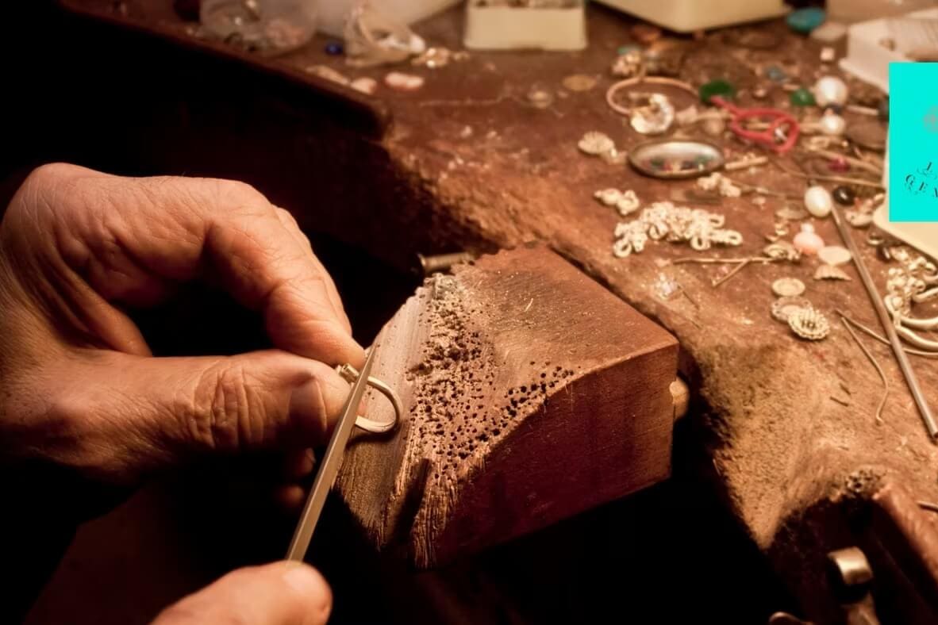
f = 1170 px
In terms of distance from the camera, by what margin does pixel x=727, y=184 exceed pixel x=399, y=427, in cm? Leave out the unit. Answer: 11.7
How much distance separates the camera from pixel x=902, y=426, in cm? Leave out the unit. Answer: 34.1
For the wooden bench pin @ x=510, y=406 and pixel x=636, y=147, whose distance to the camera is larger? Answer: pixel x=636, y=147
how far apart the wooden bench pin @ x=510, y=406 and pixel x=727, y=184
(in cm) Leave out the unit. Answer: 16.4
